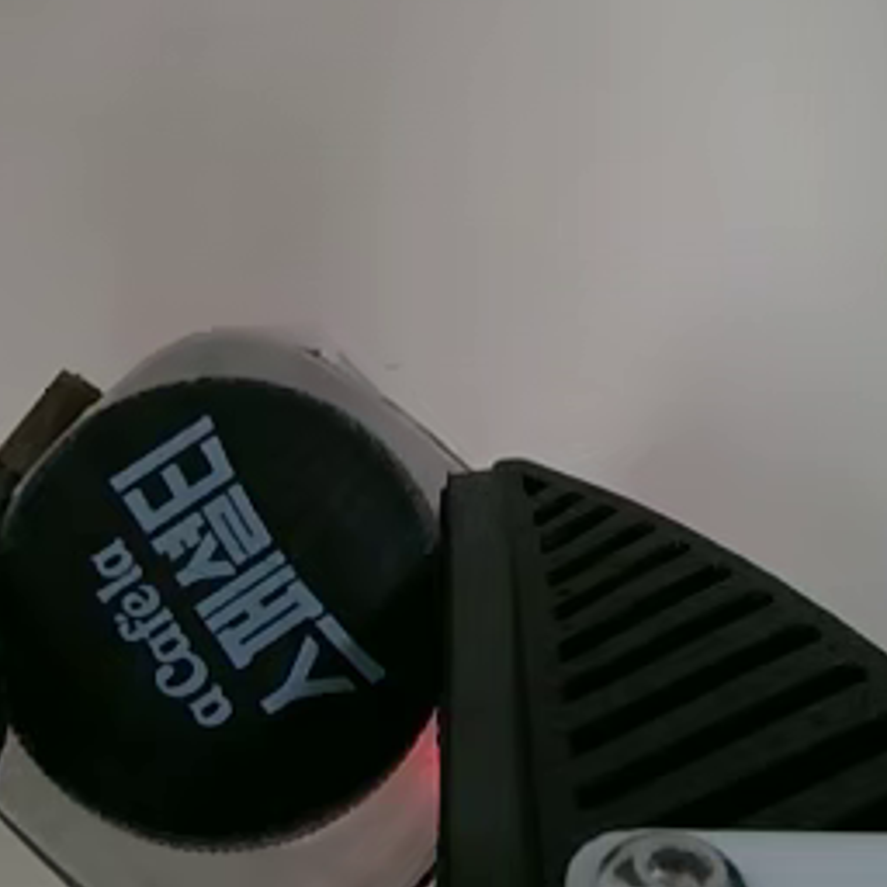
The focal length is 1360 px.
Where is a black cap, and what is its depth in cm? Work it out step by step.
Location: (220, 559)
Edges: (212, 379), (228, 843)
Apparent span = sqrt((228 - 212)**2 + (843 - 379)**2) = 464 px
Physical span ~ 4.0 cm
Distance = focal length * physical span / apparent span = 1360 * 4.0 / 464 = 11.7 cm
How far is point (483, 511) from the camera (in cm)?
11.9
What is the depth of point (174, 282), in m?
0.326
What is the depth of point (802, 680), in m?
0.091
